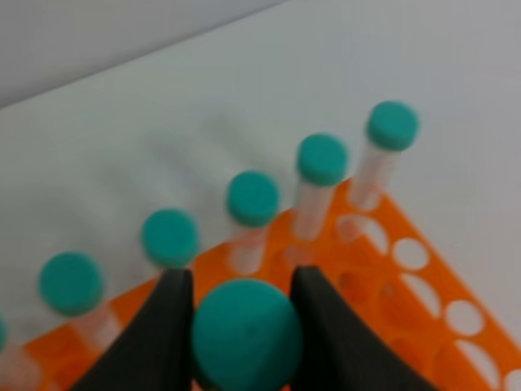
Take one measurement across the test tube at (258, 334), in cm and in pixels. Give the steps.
Real size ~ 1.9 cm
Edges: (191, 334), (302, 334)
Size in the image = 302 - 191 = 111 px
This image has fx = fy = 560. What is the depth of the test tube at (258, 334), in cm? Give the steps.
Depth = focal length * real size / size in the image = 560 * 1.9 / 111 = 9.6 cm
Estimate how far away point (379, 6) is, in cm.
43.4
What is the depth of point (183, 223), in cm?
20.6
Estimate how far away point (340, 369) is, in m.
0.08
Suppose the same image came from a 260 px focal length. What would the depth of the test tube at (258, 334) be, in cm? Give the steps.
Depth = focal length * real size / size in the image = 260 * 1.9 / 111 = 4.5 cm
